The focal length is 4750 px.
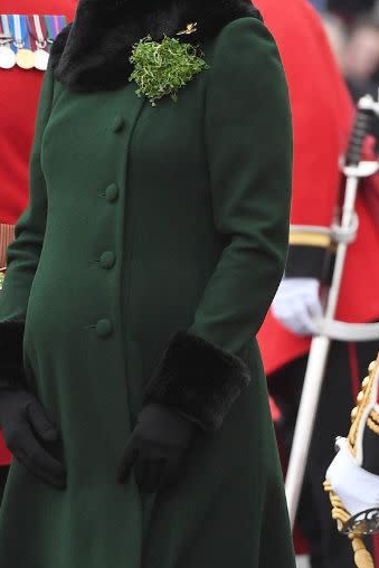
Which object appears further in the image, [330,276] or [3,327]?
[330,276]

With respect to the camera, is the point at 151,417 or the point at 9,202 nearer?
the point at 151,417

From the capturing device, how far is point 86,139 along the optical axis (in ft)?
24.5

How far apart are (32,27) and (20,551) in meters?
1.39

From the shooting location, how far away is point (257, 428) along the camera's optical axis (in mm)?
7536

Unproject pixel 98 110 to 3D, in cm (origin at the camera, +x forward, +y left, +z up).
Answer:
(748, 14, 27)

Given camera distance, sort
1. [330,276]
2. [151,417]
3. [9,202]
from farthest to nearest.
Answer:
[330,276] → [9,202] → [151,417]

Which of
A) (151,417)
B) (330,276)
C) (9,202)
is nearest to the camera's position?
(151,417)

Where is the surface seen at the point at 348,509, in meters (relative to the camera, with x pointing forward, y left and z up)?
(6.81, -0.23, -0.32)

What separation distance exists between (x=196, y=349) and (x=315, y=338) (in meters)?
3.90

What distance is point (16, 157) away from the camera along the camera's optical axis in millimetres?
8507

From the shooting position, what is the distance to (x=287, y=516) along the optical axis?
25.0 ft

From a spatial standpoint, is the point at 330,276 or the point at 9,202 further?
the point at 330,276

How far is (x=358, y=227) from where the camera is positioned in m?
11.3

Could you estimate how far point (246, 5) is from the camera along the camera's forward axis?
7510mm

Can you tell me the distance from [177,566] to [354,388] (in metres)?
3.90

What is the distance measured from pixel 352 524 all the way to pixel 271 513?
2.60 ft

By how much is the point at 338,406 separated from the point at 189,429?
13.6 feet

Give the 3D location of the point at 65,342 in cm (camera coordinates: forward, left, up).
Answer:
(744, 19, -9)

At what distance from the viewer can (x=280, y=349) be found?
11.3 m

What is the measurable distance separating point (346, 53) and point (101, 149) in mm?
18540

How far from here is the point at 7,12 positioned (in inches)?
340

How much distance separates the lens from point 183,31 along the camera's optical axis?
7.39 metres
